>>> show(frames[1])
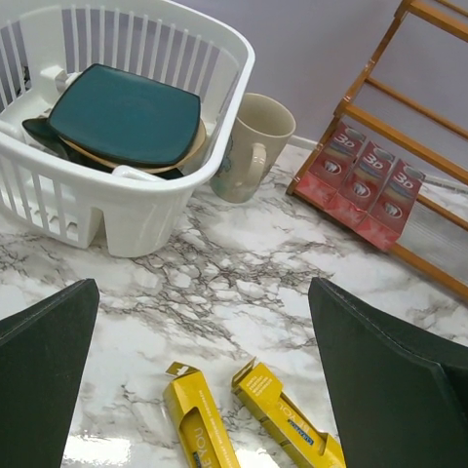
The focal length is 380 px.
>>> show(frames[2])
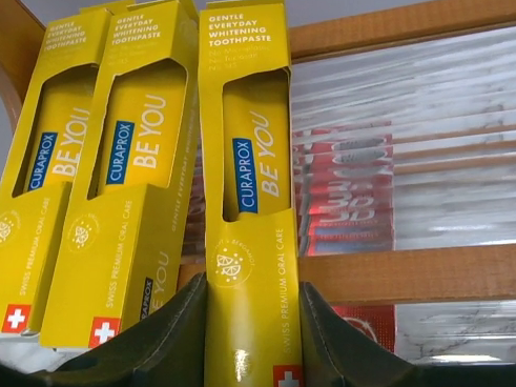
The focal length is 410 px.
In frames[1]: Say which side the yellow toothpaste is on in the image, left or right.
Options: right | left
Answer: right
